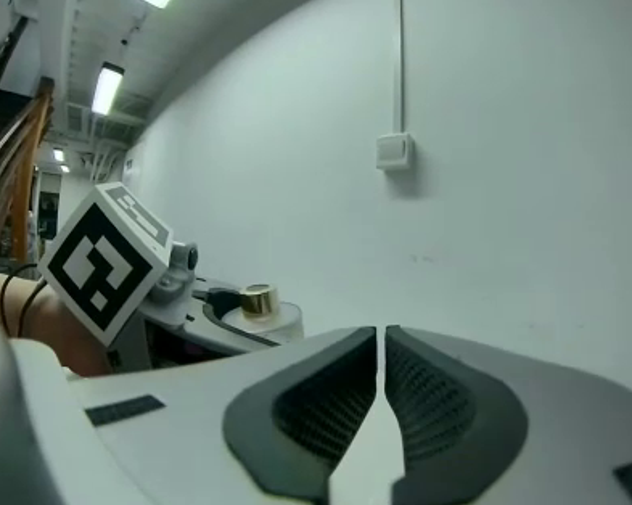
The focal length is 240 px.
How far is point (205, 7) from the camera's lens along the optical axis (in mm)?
1125

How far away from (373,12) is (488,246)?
2.723ft

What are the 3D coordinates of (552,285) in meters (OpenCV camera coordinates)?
(0.461, 0.089, 0.347)

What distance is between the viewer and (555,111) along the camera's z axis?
11.55 inches

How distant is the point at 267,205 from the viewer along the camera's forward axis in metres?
0.890

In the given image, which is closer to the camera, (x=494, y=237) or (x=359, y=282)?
(x=494, y=237)

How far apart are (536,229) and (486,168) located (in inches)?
6.76

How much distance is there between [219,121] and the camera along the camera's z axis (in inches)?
45.78

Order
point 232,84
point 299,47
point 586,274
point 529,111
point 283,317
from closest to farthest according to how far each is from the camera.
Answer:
point 283,317 < point 586,274 < point 529,111 < point 299,47 < point 232,84

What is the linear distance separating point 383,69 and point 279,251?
672 millimetres

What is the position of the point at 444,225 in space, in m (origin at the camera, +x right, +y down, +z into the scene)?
(0.287, -0.054, 0.493)

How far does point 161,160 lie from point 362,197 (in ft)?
6.313

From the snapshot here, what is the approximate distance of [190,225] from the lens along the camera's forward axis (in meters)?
1.360

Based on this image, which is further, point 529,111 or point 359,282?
point 359,282

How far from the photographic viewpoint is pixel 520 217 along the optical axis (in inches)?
14.99

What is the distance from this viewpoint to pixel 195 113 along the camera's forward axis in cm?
140.0

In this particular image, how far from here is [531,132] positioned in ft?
1.111

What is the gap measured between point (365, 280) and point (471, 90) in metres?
0.556

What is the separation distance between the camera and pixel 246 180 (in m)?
0.979

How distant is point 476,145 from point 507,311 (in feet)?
1.237

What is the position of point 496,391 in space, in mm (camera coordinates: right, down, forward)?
(44, 39, 49)

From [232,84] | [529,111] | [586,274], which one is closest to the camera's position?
[586,274]

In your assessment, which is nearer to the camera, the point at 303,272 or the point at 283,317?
the point at 283,317
